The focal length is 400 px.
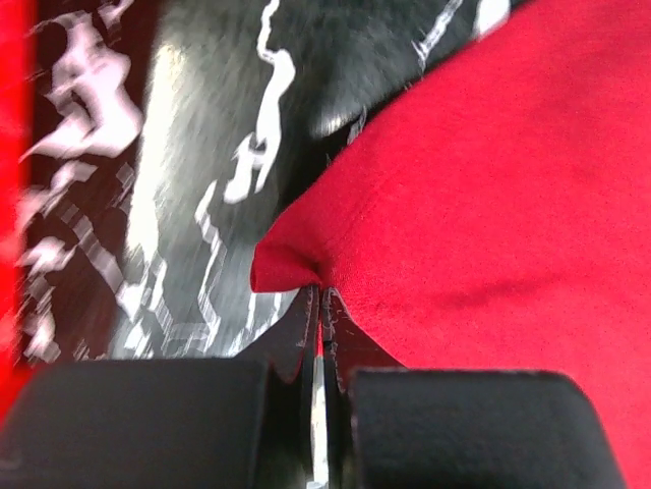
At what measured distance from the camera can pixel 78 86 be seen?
0.404ft

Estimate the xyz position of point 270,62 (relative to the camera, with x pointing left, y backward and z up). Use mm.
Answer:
(18, -128, 60)

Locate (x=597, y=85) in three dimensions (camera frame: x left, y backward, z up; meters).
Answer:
(-0.098, -0.142, 0.059)

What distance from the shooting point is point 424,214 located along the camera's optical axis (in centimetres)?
15.7

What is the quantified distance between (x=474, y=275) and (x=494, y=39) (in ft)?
0.296

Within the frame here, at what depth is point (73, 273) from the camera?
0.152 metres

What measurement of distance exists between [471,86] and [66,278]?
0.167 meters

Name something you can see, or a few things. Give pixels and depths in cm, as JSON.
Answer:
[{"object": "pinched cloth", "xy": [290, 270], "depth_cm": 15.4}]

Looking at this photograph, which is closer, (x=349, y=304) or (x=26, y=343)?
(x=349, y=304)

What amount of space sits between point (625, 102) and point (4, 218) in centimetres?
22.6

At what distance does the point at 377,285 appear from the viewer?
164 mm

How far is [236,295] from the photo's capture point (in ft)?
0.545

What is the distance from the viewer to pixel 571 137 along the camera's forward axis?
0.150 m

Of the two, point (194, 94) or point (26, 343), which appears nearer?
point (194, 94)

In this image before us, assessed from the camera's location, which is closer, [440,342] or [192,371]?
[192,371]

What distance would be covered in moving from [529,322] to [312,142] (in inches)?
5.08

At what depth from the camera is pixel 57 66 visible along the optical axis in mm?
120

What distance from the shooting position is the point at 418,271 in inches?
6.49
